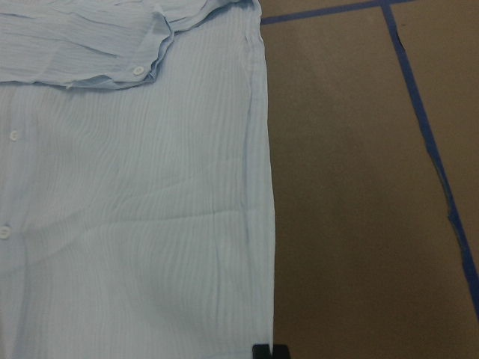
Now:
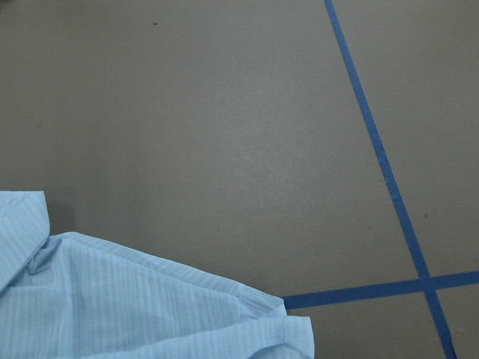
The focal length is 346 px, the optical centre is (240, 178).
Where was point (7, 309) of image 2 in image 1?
[112, 30]
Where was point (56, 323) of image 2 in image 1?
[140, 33]
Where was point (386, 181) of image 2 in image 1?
out of view
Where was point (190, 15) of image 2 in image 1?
out of view
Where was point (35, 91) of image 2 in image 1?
out of view
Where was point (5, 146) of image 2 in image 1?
out of view
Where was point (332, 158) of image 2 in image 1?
out of view
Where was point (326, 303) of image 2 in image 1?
[309, 16]
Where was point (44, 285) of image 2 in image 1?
[132, 17]
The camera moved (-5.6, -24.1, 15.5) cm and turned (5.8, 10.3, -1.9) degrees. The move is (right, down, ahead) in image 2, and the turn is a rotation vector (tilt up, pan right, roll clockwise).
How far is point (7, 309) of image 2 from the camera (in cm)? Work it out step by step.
In image 1: (112, 30)
Lens distortion: small
Without the rotation = (112, 30) rotated by (-5.8, -10.3, 1.9) degrees = (47, 54)
Disparity in y = 54 - 309 = -255 px
Pixels from centre = 54 - 178 = -124 px
Depth = (focal length * move down - pixels from centre * move ahead) / disparity = (346 * (-24.1) - (-124) * 15.5) / (-255) = (-8338.6 - (-1922)) / (-255) = -6416.6 / (-255) = 25.2 cm
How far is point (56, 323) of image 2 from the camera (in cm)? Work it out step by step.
In image 1: (140, 33)
Lens distortion: small
Without the rotation = (140, 33) rotated by (-5.8, -10.3, 1.9) degrees = (78, 60)
Disparity in y = 60 - 323 = -263 px
Pixels from centre = 60 - 178 = -118 px
Depth = (focal length * move down - pixels from centre * move ahead) / disparity = (346 * (-24.1) - (-118) * 15.5) / (-263) = (-8338.6 - (-1829)) / (-263) = -6509.6 / (-263) = 24.8 cm
